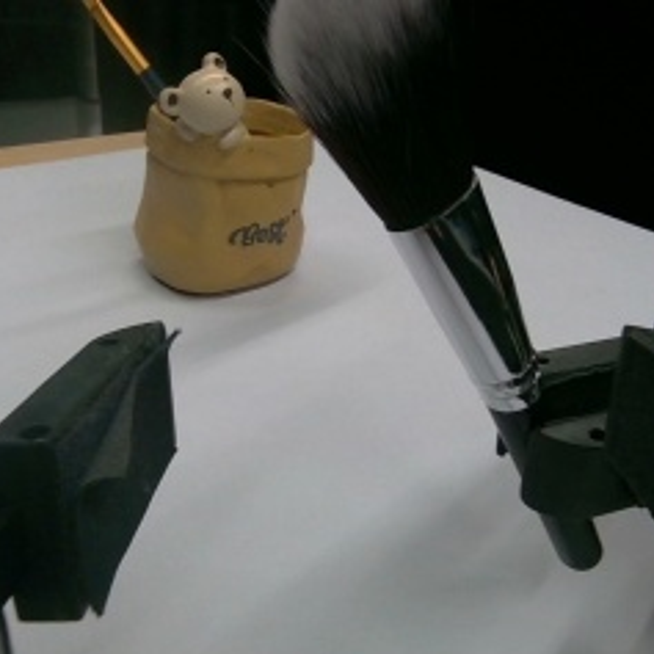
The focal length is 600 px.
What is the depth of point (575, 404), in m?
0.130
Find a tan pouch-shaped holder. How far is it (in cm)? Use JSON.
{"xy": [219, 213], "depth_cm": 26.5}
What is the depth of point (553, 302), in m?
0.340
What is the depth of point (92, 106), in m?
1.626
